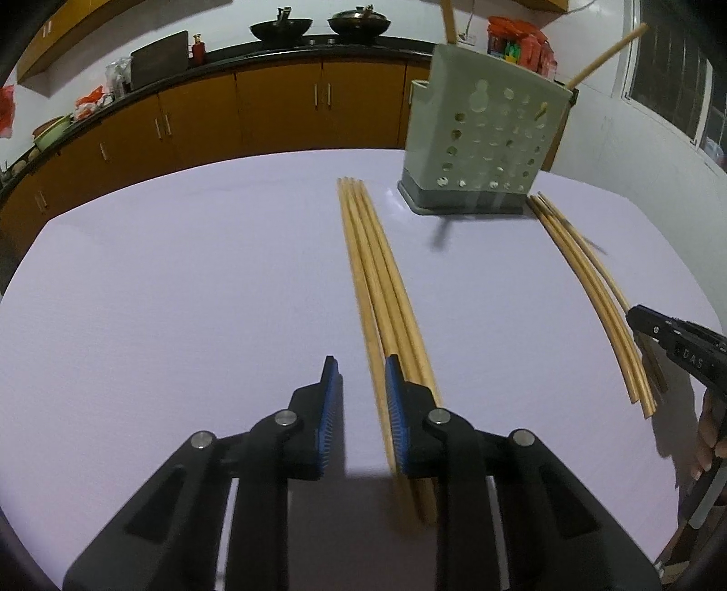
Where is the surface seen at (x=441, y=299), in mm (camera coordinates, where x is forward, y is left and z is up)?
(171, -50, -2)

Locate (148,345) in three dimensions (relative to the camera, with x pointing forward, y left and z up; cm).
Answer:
(13.4, 13.3, -3.1)

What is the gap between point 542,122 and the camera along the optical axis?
16.6 cm

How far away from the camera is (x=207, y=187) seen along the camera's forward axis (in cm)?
25.1

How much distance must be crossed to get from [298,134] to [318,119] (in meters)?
0.119

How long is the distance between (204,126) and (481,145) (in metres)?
1.316

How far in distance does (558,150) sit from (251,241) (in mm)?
2116

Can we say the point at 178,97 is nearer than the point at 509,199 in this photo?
No

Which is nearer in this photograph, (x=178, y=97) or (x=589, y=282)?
(x=589, y=282)

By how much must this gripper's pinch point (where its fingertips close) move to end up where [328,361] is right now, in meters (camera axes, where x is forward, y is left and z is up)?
(-0.011, 0.015, 0.006)

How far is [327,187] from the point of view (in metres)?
0.250

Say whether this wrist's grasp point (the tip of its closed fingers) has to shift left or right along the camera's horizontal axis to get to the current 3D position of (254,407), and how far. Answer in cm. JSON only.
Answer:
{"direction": "left", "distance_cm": 5.3}

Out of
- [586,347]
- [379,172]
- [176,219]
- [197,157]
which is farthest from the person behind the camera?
[197,157]

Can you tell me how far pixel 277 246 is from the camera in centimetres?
19.4

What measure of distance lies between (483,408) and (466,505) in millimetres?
90

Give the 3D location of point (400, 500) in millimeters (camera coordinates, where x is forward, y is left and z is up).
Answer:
(97, -16, -89)

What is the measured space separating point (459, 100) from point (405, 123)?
4.188ft

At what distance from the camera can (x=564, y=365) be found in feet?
0.466

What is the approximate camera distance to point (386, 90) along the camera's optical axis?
1.041 meters

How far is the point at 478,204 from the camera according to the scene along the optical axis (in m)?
0.235

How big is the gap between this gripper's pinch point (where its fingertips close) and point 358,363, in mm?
10

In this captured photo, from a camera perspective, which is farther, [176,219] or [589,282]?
[176,219]

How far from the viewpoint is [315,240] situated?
0.200 m

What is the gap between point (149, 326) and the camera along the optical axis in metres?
0.143

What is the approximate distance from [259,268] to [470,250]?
0.158 m

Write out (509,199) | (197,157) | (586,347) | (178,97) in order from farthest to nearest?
(197,157), (178,97), (509,199), (586,347)

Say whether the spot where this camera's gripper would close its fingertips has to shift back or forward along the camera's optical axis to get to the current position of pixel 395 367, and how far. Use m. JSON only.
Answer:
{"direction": "back", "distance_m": 0.019}
